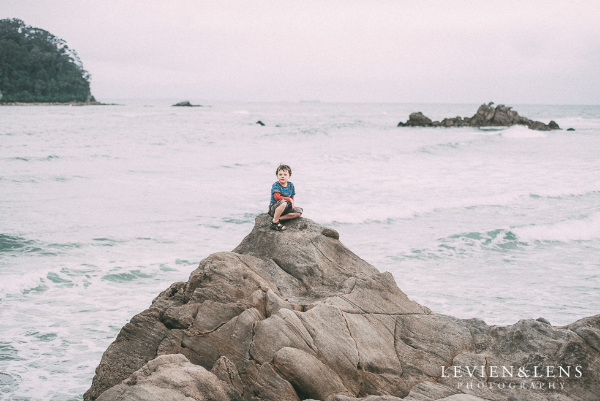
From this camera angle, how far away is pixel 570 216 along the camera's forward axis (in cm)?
1443

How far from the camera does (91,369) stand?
636 cm

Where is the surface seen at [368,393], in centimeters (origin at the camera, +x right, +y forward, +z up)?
(64, 431, -179)

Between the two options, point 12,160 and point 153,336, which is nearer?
point 153,336

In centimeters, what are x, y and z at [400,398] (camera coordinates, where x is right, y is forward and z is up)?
(85, 391, -167)

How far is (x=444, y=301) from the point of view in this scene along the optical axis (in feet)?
27.9

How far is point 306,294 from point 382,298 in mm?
924

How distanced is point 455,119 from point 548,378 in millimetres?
58256

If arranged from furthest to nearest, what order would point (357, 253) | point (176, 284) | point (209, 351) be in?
point (357, 253) → point (176, 284) → point (209, 351)

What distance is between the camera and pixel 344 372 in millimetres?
4336

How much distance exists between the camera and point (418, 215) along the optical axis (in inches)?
590

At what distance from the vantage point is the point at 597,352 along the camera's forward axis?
4371mm

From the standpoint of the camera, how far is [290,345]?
14.3 ft

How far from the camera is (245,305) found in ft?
16.1

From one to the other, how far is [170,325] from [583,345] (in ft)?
13.4

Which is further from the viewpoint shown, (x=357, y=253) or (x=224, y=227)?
(x=224, y=227)

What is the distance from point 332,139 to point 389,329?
34.3 meters

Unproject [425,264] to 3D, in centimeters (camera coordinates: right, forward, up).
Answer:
(285, 1053, -145)

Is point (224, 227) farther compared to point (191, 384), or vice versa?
point (224, 227)

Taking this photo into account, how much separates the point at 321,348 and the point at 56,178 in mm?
17579

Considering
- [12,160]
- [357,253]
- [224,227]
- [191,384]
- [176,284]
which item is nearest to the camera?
[191,384]

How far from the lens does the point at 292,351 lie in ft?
13.8

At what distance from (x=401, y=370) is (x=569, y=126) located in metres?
68.6
